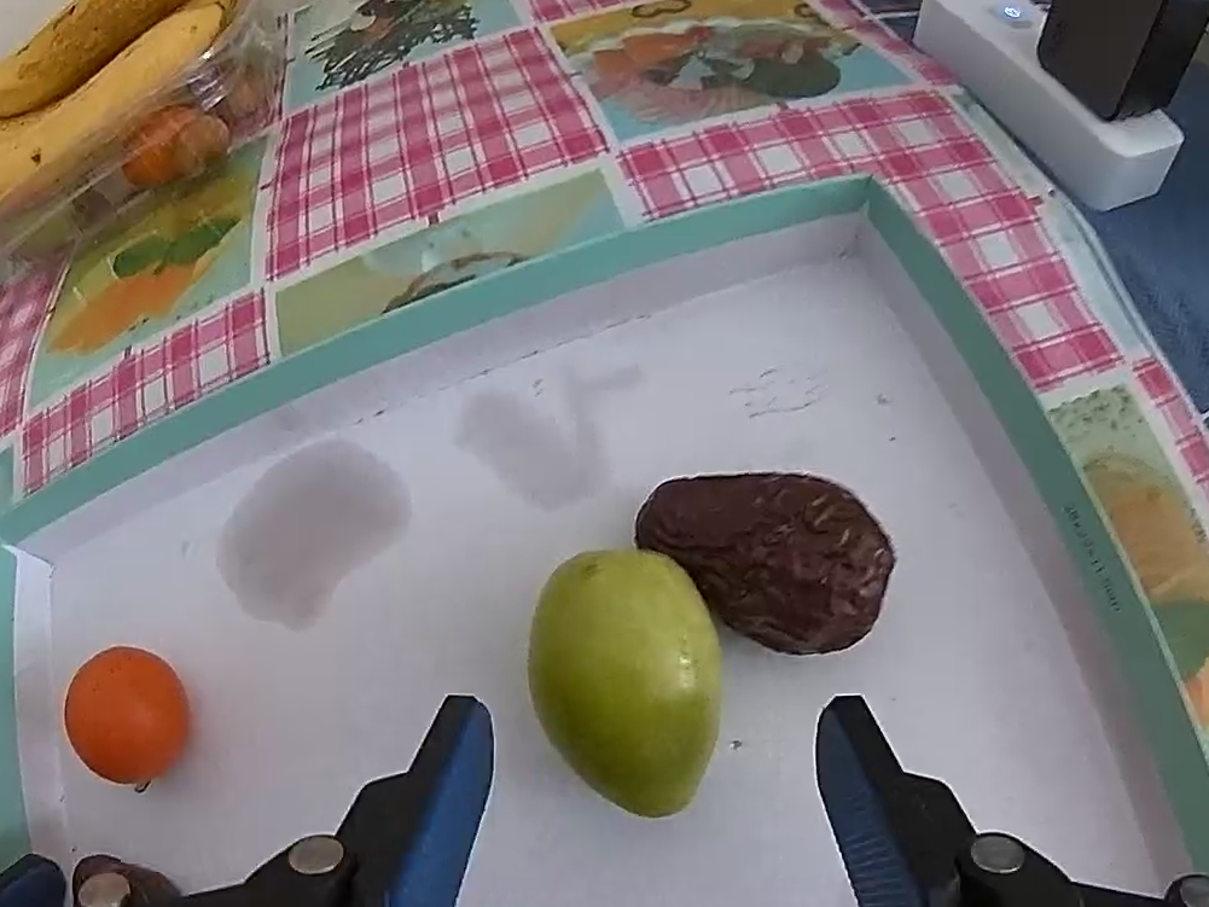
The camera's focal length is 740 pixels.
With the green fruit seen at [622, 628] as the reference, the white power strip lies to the right in the picture.
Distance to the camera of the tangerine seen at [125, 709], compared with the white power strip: closer.
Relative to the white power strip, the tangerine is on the left in the image.
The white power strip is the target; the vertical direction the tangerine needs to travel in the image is up.
